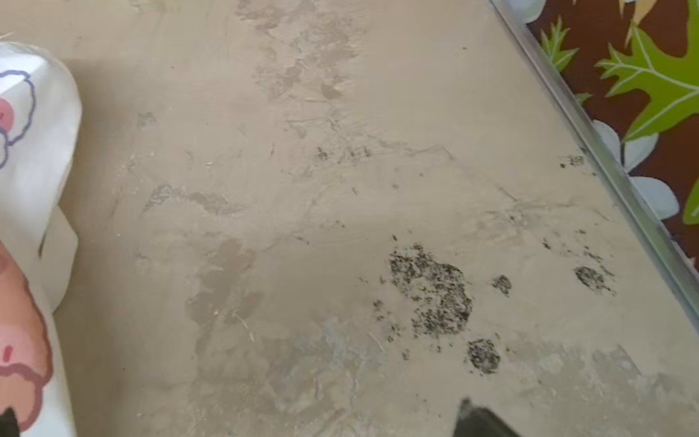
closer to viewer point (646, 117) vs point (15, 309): point (15, 309)
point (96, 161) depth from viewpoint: 30.1 cm
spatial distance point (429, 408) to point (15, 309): 22.2 cm
